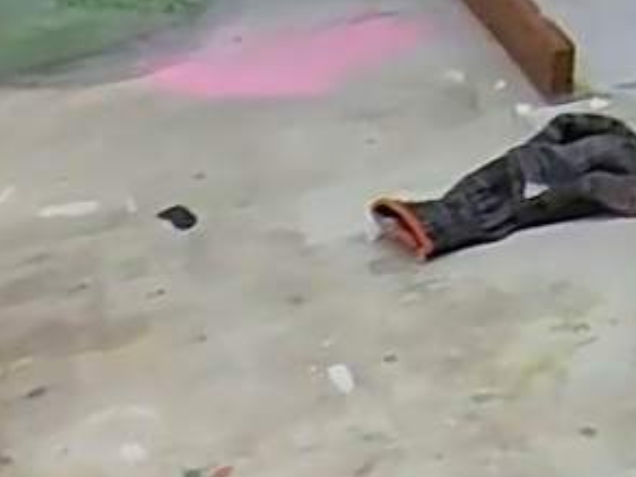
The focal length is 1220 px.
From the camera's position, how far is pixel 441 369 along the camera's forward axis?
619 millimetres

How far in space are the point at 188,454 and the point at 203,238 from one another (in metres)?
0.18

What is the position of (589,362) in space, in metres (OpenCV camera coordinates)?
(0.133, 0.061, 0.611)

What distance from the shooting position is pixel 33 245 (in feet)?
2.39

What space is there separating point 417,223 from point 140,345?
0.548 ft

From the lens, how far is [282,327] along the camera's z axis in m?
0.66

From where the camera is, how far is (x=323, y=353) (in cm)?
63.7

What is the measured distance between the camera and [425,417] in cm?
59.0

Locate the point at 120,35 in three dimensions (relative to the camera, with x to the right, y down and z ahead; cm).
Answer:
(-14.5, -14.9, 88.3)

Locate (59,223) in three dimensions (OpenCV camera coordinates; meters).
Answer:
(-0.161, -0.009, 0.746)

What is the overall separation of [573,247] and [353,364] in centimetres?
15.2

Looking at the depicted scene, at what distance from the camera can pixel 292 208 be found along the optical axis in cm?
74.5

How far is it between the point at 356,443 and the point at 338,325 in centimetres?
8.9

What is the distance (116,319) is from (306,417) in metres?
0.14

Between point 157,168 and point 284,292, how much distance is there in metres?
0.16

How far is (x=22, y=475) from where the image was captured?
0.58 m

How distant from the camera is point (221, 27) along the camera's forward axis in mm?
937

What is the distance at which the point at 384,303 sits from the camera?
0.67 m
